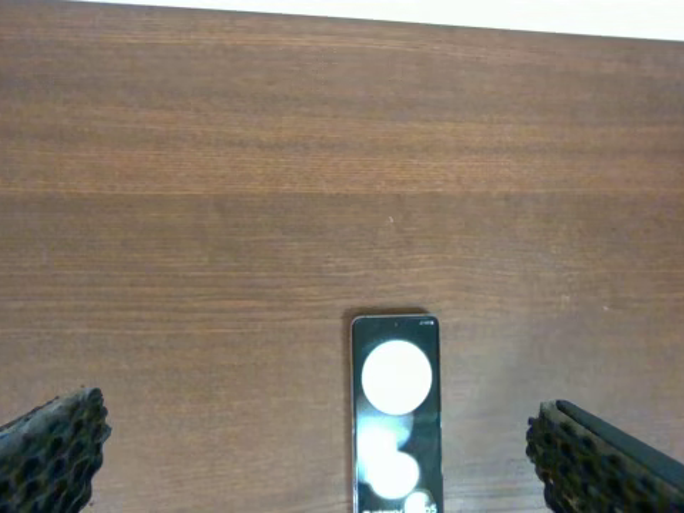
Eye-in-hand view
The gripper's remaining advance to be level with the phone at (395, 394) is 20.7 cm.
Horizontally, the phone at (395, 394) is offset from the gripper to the right.
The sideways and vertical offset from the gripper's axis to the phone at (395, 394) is 5.2 cm to the right and 18.3 cm down.
